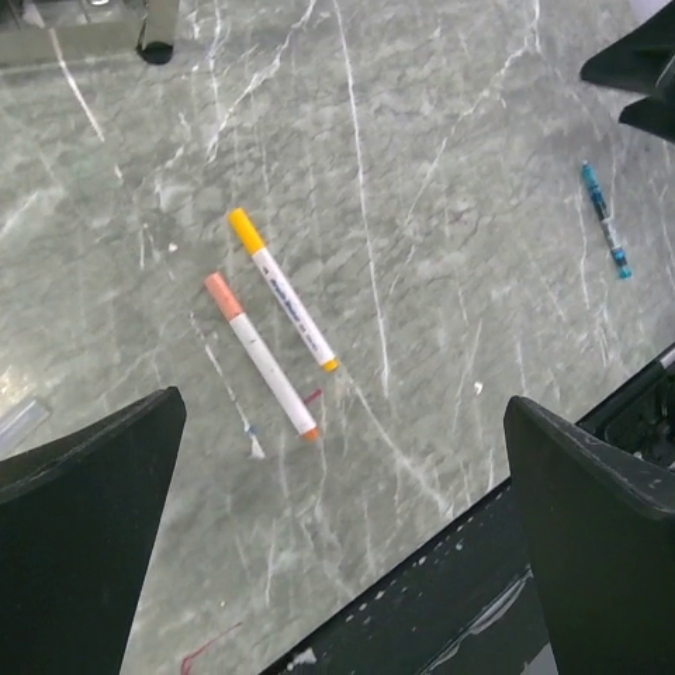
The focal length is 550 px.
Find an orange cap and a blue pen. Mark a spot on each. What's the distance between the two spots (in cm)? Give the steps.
Orange cap: pixel (217, 287), depth ≈ 34.6 cm
Blue pen: pixel (588, 175), depth ≈ 52.8 cm
Gap across the image ≈ 33.3 cm
Depth gap = 52.8 − 34.6 = 18.2 cm
Distance = √(gap across the image² + depth gap²) = √(33.3² + 18.2²) = 37.9 cm
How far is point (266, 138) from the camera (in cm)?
38.7
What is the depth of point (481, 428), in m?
0.426
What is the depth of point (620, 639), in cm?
8.1
